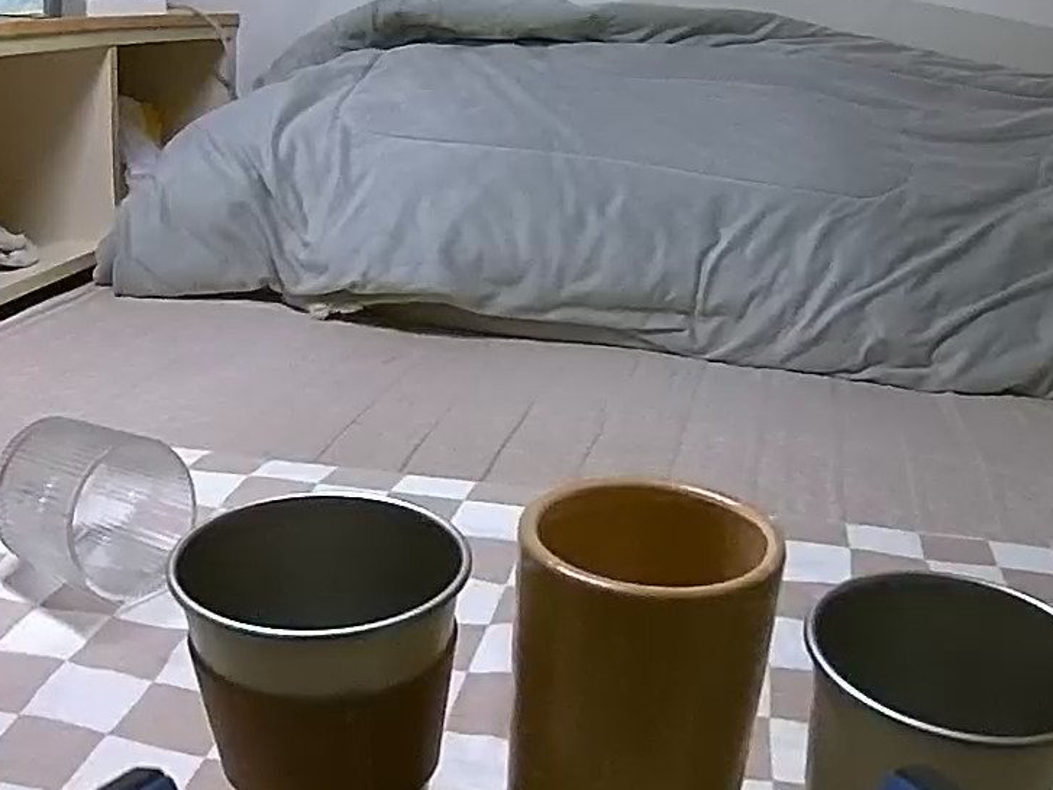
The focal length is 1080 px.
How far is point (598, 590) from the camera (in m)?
0.253
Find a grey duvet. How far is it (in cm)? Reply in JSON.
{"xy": [720, 186], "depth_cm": 109.9}
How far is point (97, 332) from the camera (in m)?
1.011
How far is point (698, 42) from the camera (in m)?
1.277
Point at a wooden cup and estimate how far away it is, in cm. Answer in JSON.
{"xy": [648, 592], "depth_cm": 25.1}
